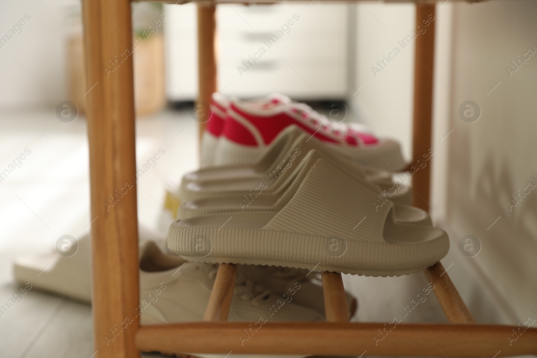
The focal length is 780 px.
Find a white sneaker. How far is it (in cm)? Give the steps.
Position in the image: (289, 280)
Opposite edges: (239, 265), (356, 307)
Size in pixels = √((356 - 239)² + (307 - 265)²) = 124 px
Real size ≈ 14.3 cm
Distance = focal length × real size / size in pixels = 780 × 14.3 / 124 = 90.0 cm
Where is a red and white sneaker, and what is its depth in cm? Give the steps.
Position in the image: (279, 117)
Opposite edges: (224, 126), (399, 146)
Size in pixels = √((399 - 224)² + (146 - 126)²) = 176 px
Real size ≈ 24.0 cm
Distance = focal length × real size / size in pixels = 780 × 24.0 / 176 = 106.4 cm
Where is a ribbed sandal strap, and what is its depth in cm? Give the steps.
Position in the image: (333, 207)
Opposite edges: (288, 203), (392, 213)
Size in pixels = √((392 - 288)² + (213 - 203)²) = 104 px
Real size ≈ 9.1 cm
Distance = focal length × real size / size in pixels = 780 × 9.1 / 104 = 68.2 cm
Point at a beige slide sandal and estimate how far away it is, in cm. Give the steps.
Position in the image: (315, 232)
Opposite edges: (169, 232), (447, 234)
Size in pixels = √((447 - 169)² + (234 - 232)²) = 278 px
Real size ≈ 23.7 cm
Distance = focal length × real size / size in pixels = 780 × 23.7 / 278 = 66.5 cm
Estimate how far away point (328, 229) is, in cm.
66.6
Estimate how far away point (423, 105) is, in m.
1.121
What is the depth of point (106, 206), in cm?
61.3
